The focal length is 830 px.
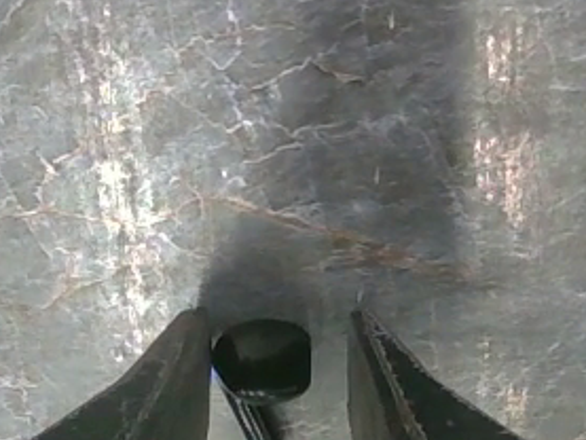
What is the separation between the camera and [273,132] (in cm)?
14.1

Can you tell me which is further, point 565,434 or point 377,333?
point 565,434

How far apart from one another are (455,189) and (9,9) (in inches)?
3.20

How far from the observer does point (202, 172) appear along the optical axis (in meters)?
0.145

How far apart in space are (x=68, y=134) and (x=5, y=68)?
1.5 centimetres

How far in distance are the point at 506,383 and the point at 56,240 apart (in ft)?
0.286

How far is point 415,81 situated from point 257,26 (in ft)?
0.091

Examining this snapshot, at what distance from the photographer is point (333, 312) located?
15.2 cm

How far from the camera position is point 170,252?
15.1 cm

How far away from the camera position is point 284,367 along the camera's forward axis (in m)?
0.152

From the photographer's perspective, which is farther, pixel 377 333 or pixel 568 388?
pixel 568 388

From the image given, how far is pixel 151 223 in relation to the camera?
0.149 m

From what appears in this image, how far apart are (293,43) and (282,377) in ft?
0.197

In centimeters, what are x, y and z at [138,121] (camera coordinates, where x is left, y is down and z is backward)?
(2.7, -1.7, -14.3)

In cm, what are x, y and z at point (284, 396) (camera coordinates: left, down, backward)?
(0.2, 3.2, -15.2)

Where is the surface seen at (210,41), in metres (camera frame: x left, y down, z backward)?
(0.014, -0.030, -0.137)

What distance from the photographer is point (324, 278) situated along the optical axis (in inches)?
5.89

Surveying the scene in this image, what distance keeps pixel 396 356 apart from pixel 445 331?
0.116 feet

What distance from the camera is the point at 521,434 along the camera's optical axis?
15.7cm

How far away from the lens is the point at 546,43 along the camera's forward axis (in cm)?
13.2

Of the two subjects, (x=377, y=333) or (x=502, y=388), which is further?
(x=502, y=388)
